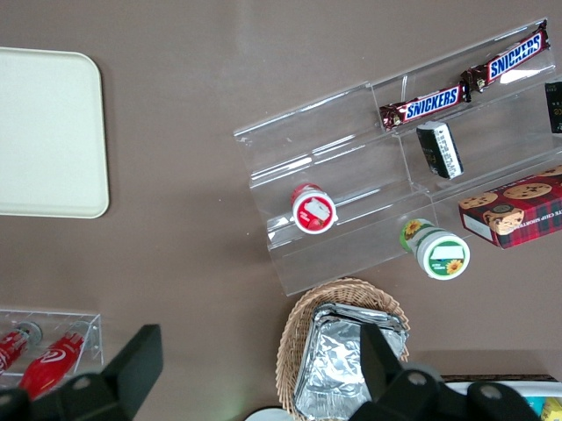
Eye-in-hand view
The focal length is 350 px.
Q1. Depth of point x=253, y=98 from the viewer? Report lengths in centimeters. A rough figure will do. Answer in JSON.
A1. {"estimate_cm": 54}

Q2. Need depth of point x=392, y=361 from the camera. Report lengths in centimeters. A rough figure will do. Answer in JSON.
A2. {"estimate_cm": 11}

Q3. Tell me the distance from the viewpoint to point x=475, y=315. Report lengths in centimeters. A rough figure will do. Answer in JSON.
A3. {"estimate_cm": 64}

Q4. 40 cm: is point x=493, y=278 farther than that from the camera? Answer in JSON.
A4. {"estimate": true}

